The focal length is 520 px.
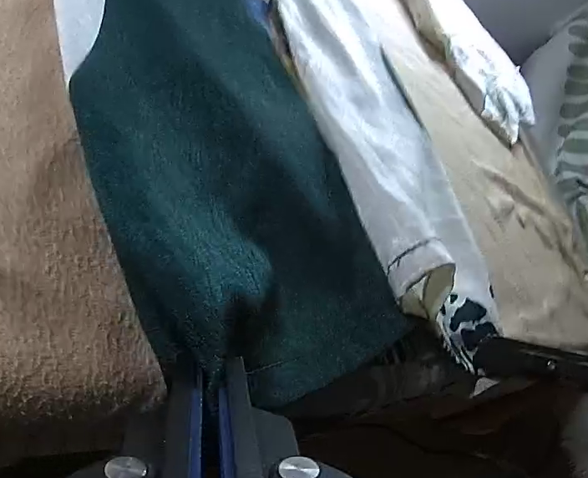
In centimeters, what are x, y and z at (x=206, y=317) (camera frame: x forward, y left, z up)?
(12.5, 2.2, -2.0)

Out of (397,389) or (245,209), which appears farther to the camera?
(397,389)

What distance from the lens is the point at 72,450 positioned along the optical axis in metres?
0.109

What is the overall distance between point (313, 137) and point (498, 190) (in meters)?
0.276

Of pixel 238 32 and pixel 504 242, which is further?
pixel 504 242

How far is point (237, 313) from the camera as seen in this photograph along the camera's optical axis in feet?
0.448

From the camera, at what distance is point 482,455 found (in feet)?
2.790

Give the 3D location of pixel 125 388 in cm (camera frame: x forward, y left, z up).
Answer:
(11.4, 4.0, -3.7)

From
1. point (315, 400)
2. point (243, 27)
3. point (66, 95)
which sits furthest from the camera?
point (243, 27)

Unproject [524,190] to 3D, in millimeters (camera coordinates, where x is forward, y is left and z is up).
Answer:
(517, -255, 50)

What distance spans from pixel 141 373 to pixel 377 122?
7.94 inches

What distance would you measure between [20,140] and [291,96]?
0.429ft

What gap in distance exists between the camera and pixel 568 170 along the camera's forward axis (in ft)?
2.900

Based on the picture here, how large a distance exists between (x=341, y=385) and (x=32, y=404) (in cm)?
10.8

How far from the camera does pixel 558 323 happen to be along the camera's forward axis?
41.9cm

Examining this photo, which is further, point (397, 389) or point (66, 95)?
point (397, 389)

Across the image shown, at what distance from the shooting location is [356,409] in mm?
186

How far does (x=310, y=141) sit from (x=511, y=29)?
943 millimetres

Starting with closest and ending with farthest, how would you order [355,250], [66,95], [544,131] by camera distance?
1. [66,95]
2. [355,250]
3. [544,131]

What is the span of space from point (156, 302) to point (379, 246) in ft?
0.345

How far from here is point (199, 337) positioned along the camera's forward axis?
0.123m

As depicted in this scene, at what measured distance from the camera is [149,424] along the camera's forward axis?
0.299 feet

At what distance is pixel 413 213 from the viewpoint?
0.211 metres
